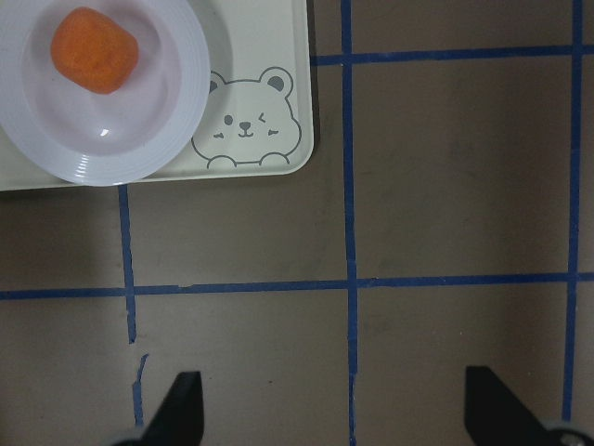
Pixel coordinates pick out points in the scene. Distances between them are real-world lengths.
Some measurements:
measured distance pixel (38, 145) to pixel (29, 236) = 10.1 centimetres.
measured distance pixel (436, 84) to pixel (574, 169) = 17.2 centimetres.
measured distance pixel (270, 321) to pixel (579, 301) = 33.8 centimetres.
pixel (270, 321) camera range = 47.7 centimetres.
lens-to-pixel (445, 188) distance = 45.8 centimetres.
distance camera to pixel (436, 84) = 44.7 centimetres.
pixel (574, 169) camera depth = 45.2 centimetres.
